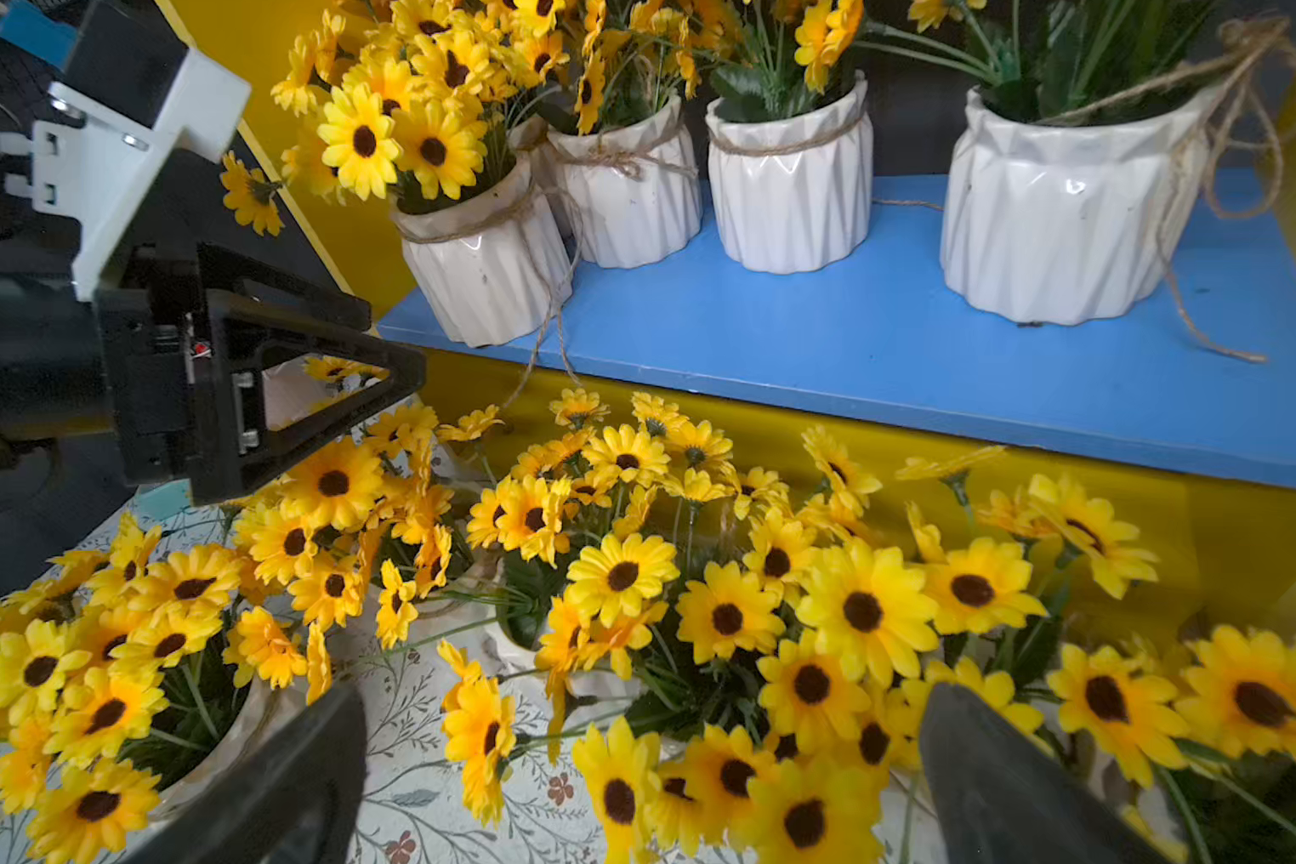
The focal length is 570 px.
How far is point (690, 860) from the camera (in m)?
0.270
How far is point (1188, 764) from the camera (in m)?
0.163
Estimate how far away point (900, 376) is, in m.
0.260
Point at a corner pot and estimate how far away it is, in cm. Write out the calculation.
Pixel: (481, 264)
Opposite edges: (420, 289), (558, 228)
Size in the image = √((558 - 420)² + (289 - 228)²) = 151 px
Physical size ≈ 8.7 cm
Depth = focal length × physical size / size in the image = 570 × 8.7 / 151 = 32.8 cm
